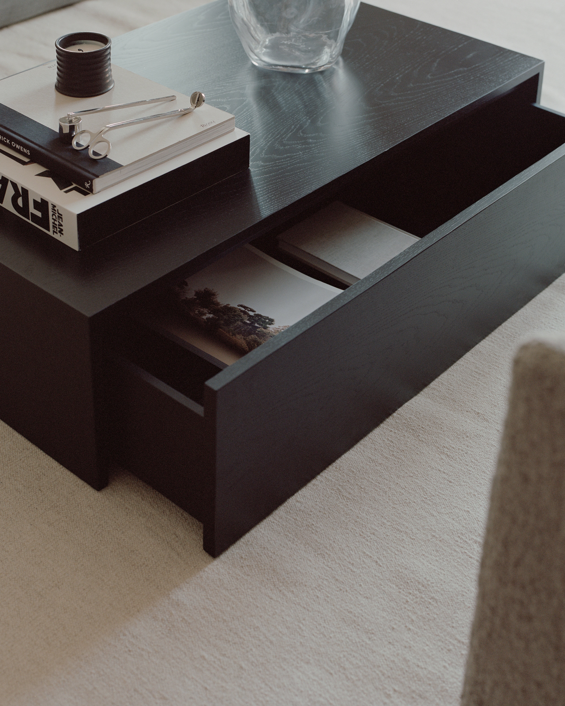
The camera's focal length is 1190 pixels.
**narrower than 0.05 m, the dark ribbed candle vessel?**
No

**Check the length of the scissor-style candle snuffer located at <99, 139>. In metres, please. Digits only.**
0.20

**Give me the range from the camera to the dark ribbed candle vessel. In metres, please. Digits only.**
1.70

